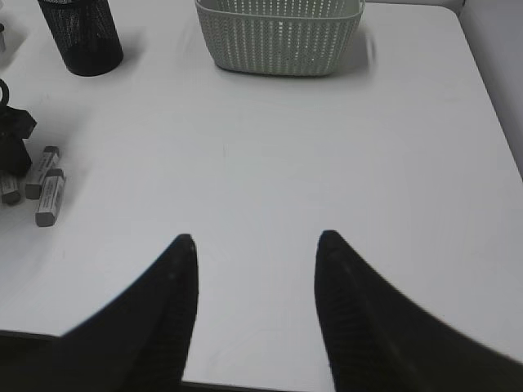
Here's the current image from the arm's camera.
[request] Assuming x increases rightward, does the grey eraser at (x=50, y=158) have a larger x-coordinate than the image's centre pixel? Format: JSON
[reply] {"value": "no"}
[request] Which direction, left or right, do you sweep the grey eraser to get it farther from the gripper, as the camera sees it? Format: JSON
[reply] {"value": "left"}
